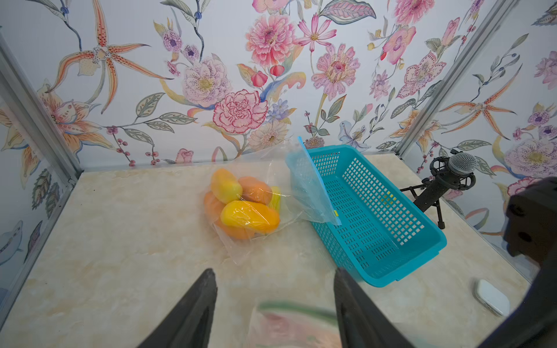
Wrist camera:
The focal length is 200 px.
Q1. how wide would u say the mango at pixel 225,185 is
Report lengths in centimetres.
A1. 5.7 centimetres

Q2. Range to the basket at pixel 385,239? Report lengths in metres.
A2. 0.520 metres

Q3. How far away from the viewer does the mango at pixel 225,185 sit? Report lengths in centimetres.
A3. 39.7 centimetres

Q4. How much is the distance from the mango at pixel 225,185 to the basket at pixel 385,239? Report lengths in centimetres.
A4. 43.9 centimetres

